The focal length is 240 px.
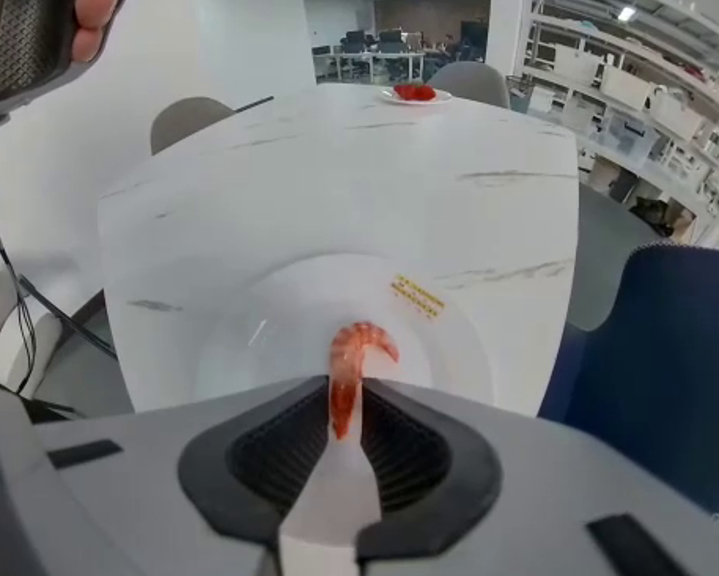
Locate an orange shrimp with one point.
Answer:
[353, 361]

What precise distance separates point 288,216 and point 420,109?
14.17 inches

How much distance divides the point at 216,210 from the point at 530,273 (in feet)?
0.973

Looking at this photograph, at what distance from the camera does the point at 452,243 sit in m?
0.176

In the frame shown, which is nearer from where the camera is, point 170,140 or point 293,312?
point 293,312

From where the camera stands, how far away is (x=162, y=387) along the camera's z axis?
121mm

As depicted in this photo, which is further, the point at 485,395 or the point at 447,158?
the point at 447,158

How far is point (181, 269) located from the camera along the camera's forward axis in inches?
6.88

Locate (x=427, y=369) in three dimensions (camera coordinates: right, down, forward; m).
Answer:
(0.038, 0.045, 0.129)

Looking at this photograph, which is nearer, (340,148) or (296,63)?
(340,148)

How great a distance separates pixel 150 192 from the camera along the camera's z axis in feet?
0.867

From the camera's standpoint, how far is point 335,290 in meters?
0.152

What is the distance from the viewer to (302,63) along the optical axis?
324.1 centimetres

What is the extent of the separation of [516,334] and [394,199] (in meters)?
0.151

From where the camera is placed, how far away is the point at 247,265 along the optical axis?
0.571ft

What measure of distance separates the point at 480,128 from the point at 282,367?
0.421 meters

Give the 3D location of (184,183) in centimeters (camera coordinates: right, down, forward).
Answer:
(-24.6, -14.4, 26.5)

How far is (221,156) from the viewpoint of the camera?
0.992 ft
